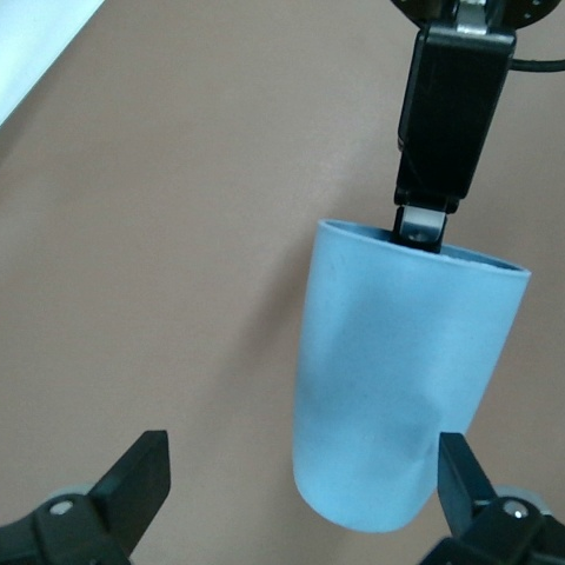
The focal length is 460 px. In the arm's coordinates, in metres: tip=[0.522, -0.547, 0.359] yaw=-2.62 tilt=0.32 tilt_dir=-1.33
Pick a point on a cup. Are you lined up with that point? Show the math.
Cup: pixel (404, 377)
Where the gripper would land: (302, 454)
Gap right in the picture ≈ 0.033 m
Gap up in the picture ≈ 0.028 m
Picture right, in the arm's axes = (cos(yaw), sin(yaw)) = (cos(-2.62), sin(-2.62)) = (-0.867, -0.498)
Picture up, in the arm's axes = (-sin(yaw), cos(yaw)) = (0.498, -0.867)
Move = gap right * picture right + gap up * picture up = 0.033 * (-0.867, -0.498) + 0.028 * (0.498, -0.867) = (-0.015, -0.041) m
Goal = tip + move = (0.522, -0.547) + (-0.015, -0.041) = (0.507, -0.588) m
Length of the move = sqrt((-0.015)^2 + (-0.041)^2) = 0.044 m
Lined up (within 0.02 m)? 0.044 >= 0.02, so no
